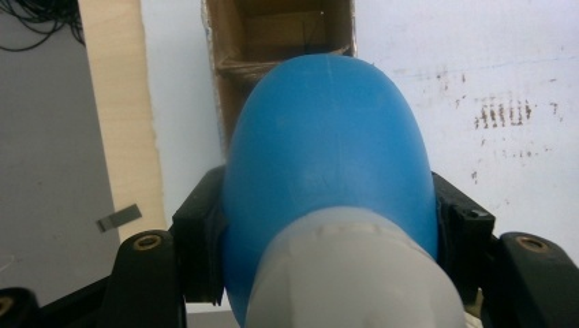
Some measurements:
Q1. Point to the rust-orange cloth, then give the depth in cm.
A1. I can't answer that: there isn't a rust-orange cloth in the photo.

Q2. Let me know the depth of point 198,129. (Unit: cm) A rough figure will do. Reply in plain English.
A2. Estimated at 40 cm.

